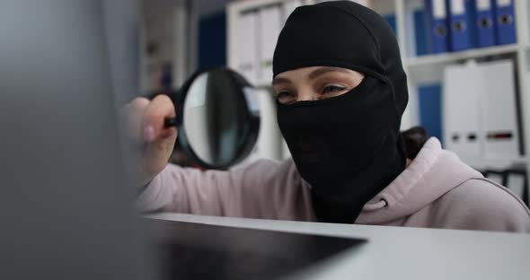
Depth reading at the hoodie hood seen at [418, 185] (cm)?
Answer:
75.7 cm
